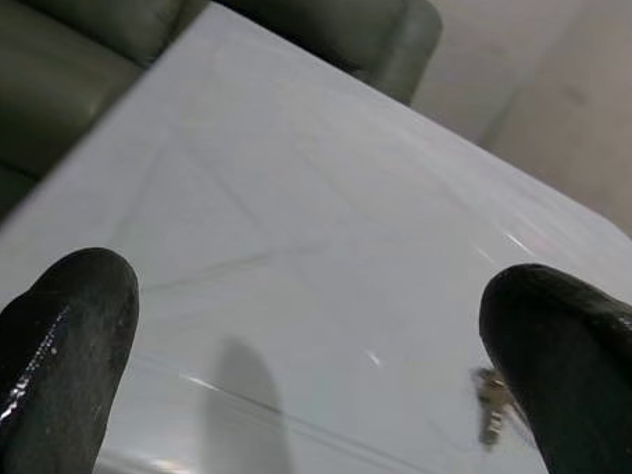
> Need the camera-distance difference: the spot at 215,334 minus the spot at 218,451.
~4.0 centimetres
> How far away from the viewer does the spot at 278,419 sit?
~16.7 centimetres
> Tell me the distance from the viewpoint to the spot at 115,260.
~9.5 centimetres
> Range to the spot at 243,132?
~38.0 centimetres
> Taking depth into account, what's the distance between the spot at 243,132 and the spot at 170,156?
~10.4 centimetres
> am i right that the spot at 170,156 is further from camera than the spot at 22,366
yes
